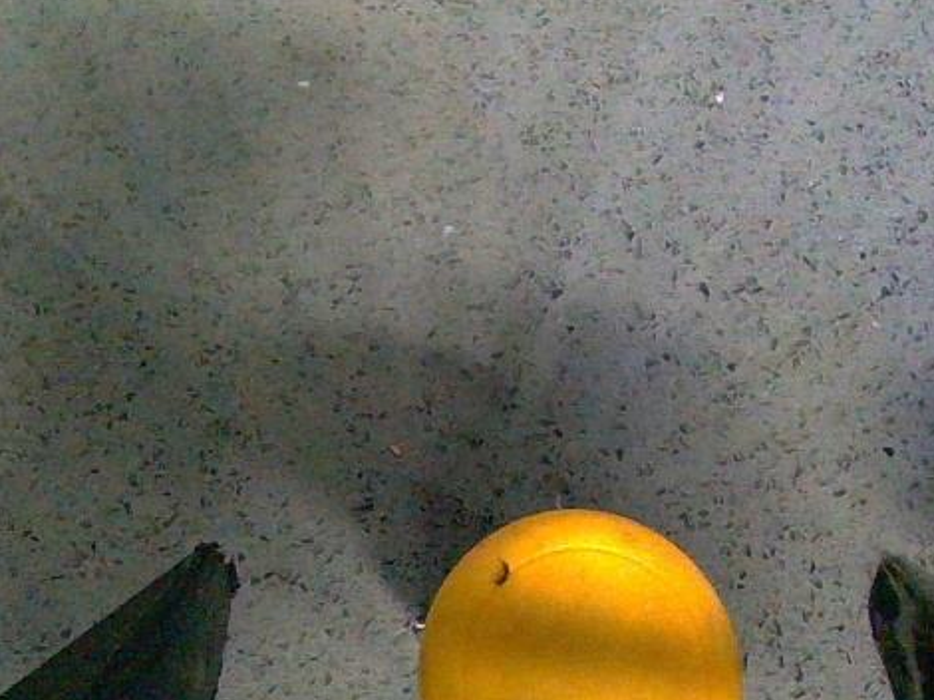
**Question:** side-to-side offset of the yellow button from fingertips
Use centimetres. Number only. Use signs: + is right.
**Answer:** 0.3

